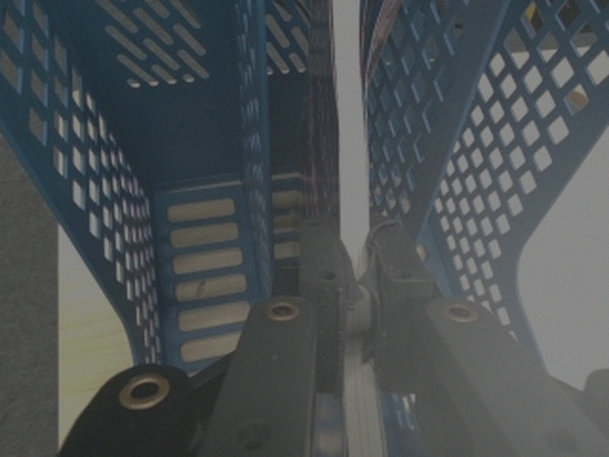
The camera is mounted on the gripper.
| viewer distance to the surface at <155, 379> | 6.2cm |
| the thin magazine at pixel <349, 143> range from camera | 10.2cm |
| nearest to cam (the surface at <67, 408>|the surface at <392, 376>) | The surface at <392, 376> |
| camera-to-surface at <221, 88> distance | 27.4cm |
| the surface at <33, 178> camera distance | 14.9cm |
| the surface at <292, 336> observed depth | 6.7cm |
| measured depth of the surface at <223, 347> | 33.5cm |
